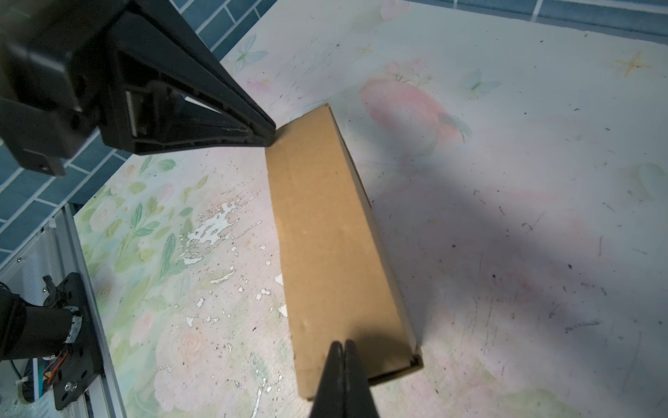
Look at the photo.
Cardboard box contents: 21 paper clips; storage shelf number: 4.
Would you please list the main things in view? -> Cardboard box, black gripper fingers, worn tabletop, blue tiles, metal rail, wires
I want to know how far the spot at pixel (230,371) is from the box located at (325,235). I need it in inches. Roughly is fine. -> Approximately 10 inches.
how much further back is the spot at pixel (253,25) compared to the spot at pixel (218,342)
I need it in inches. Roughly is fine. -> Approximately 12 inches.
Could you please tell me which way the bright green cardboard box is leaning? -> The cardboard box is actually brown rather than bright green, and its top leans toward the left.
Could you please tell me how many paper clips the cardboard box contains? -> 21 paper clips
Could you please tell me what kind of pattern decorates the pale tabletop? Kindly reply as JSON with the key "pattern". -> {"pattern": "floral"}
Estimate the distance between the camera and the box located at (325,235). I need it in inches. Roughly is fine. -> Approximately 5 inches.
